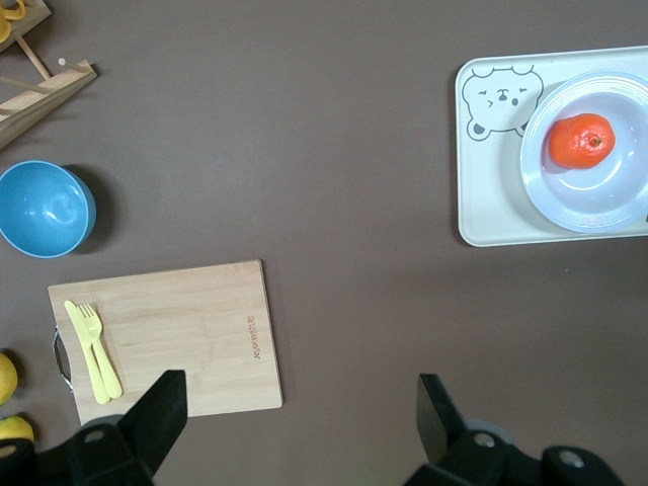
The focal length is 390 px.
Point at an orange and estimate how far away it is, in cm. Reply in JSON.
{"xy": [580, 143], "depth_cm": 51.0}
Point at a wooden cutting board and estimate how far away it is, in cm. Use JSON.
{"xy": [191, 334], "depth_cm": 60.0}
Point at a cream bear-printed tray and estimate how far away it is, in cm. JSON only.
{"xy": [486, 203], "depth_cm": 57.9}
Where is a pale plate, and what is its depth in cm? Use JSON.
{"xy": [597, 209], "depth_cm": 57.7}
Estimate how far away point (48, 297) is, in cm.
60.7
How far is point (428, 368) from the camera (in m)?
0.619
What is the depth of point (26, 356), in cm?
62.3
